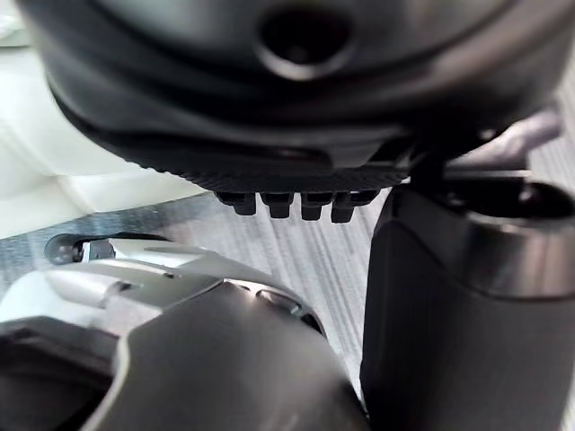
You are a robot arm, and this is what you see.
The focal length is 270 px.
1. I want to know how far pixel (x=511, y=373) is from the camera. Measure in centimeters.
Roughly 4.8 centimeters.
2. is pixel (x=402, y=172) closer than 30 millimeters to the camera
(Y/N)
N.
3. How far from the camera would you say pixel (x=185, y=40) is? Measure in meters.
Roughly 0.043 meters.
